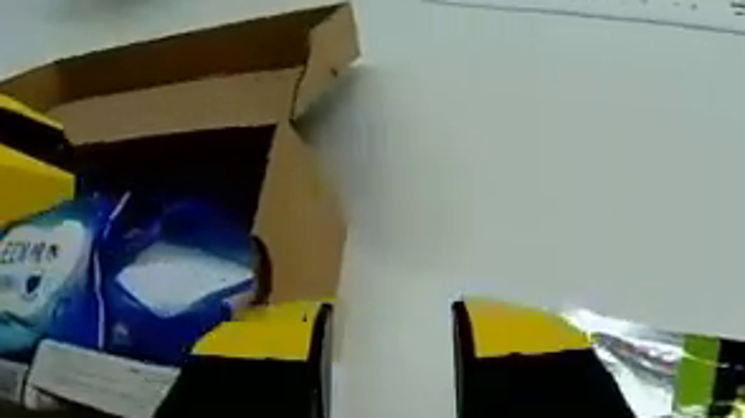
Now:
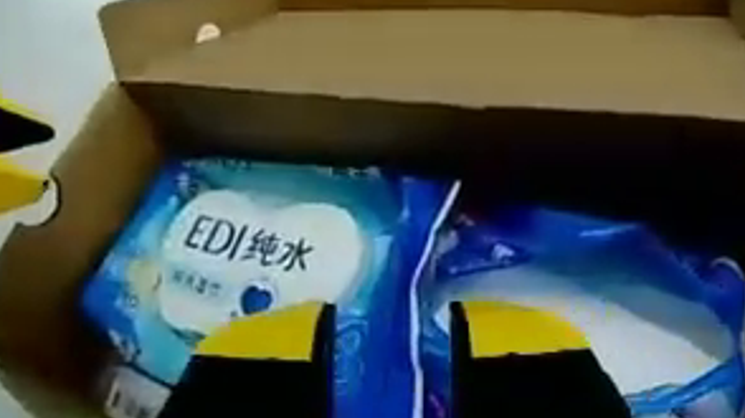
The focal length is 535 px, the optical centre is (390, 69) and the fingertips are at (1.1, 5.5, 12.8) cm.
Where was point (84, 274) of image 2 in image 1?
out of view
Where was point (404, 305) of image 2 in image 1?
[92, 269]
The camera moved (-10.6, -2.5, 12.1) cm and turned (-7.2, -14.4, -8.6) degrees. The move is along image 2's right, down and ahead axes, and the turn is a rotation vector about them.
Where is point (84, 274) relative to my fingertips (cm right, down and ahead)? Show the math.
In image 1: out of view, so can't triangulate
Depth ≈ 21.8 cm
Right of the camera ≈ -15.0 cm
Down from the camera ≈ 10.1 cm
From the fingertips = (right, down, depth) − fingertips = (-15.0, 10.1, 21.8) − (1.1, 5.5, 12.8) = (-16.1, 4.6, 9.0) cm
Is that point where the fingertips would close? no
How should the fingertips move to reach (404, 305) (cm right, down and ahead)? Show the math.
In image 1: (92, 269)
Lens distortion: too large to triangulate
Depth ≈ 16.1 cm
Right of the camera ≈ 0.4 cm
Down from the camera ≈ 7.6 cm
From the fingertips = (right, down, depth) − fingertips = (0.4, 7.6, 16.1) − (1.1, 5.5, 12.8) = (-0.7, 2.1, 3.3) cm
Is that point where the fingertips would close? no
